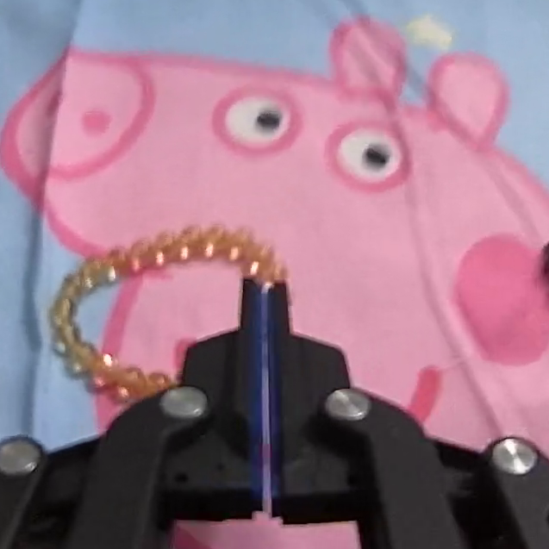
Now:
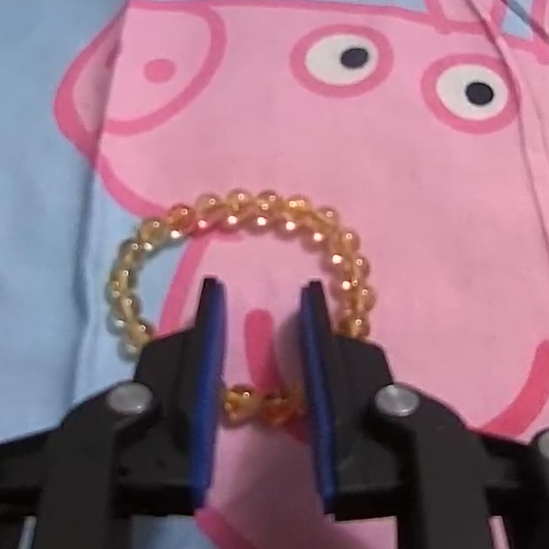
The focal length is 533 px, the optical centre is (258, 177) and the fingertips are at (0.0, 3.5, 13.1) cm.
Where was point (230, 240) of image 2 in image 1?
[161, 279]
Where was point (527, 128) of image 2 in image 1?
[416, 188]
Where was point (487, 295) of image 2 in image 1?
[378, 330]
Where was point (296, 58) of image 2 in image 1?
[218, 117]
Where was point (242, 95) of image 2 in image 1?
[170, 149]
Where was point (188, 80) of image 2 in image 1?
[121, 132]
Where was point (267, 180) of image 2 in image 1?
[193, 227]
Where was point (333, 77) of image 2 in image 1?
[250, 137]
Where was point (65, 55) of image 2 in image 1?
[6, 99]
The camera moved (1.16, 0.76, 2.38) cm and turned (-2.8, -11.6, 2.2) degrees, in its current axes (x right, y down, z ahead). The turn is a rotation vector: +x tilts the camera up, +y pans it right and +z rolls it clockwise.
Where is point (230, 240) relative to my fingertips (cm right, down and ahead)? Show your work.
Match in image 1: (161, 279)
Lens distortion: small
With the camera's turn undone = (161, 279) rotated by (2.8, 11.6, -2.2) degrees = (274, 252)
Shift in x = 274 - 230 = 44 px
Pixels from centre = 274 - 258 = 16 px
Depth = (focal length * move right - pixels from centre * move ahead) / shift = (533 * 1.16 - 16 * 2.38) / 44 = (618.28 - 38.08) / 44 = 580.2 / 44 = 13.2 cm
Right of the camera = (x - centre x) * depth / focal length = (230 - 258) * 13.2 / 533 = -0.7 cm
Down from the camera = (y - centre y) * depth / focal length = (240 - 177) * 13.2 / 533 = 1.6 cm
Offset = (right, down, depth) - fingertips = (-0.7, 1.6, 13.2) - (0.0, 3.5, 13.1) = (-0.7, -1.9, 0.1) cm
Between the fingers? maybe
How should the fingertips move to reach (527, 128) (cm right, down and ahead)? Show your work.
Match in image 1: (416, 188)
Lens distortion: too large to triangulate
Depth ~ 14.8 cm
Right of the camera ~ 8.2 cm
Down from the camera ~ -1.5 cm
Offset = (right, down, depth) - fingertips = (8.2, -1.5, 14.8) - (0.0, 3.5, 13.1) = (8.2, -5.0, 1.7) cm
Between the fingers? no
